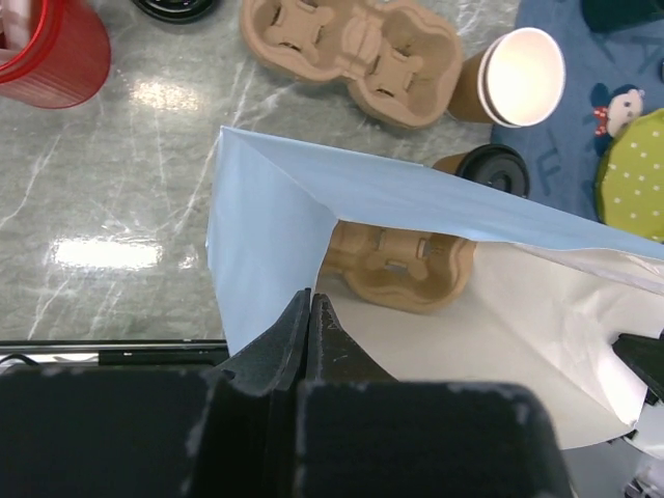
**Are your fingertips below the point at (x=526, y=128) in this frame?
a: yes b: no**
a: yes

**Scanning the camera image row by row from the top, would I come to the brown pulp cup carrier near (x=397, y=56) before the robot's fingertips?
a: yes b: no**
a: yes

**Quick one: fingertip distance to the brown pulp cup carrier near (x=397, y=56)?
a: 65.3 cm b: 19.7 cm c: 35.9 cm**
c: 35.9 cm

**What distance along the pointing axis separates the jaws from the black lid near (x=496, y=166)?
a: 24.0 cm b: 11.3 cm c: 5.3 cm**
a: 24.0 cm

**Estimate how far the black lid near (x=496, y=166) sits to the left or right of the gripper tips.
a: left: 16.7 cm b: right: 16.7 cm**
b: right: 16.7 cm

